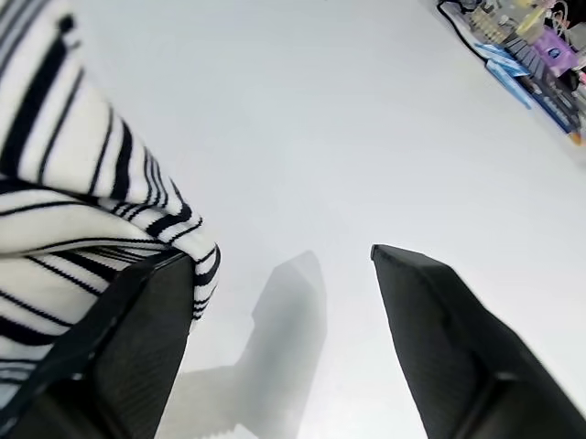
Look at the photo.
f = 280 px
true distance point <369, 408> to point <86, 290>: 11 centimetres
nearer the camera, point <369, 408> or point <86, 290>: point <86, 290>
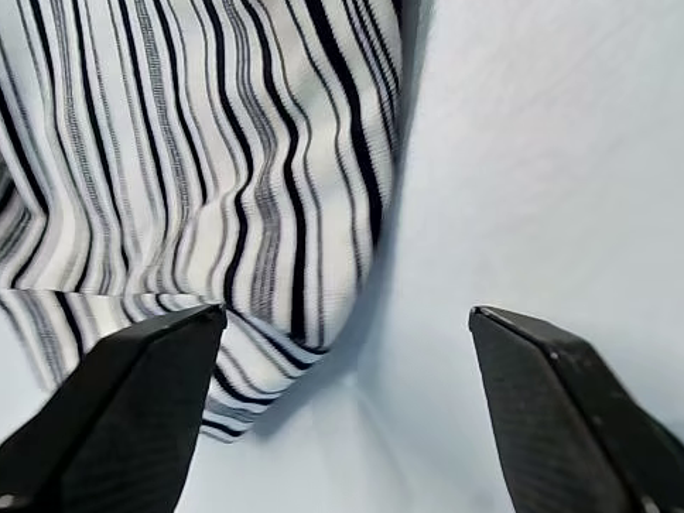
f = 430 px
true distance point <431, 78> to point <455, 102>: 1 centimetre
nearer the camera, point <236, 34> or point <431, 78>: point <431, 78>
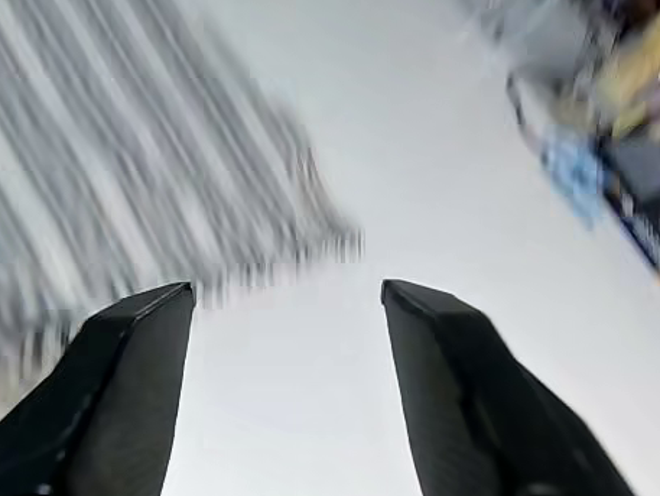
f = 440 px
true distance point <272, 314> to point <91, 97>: 16 centimetres
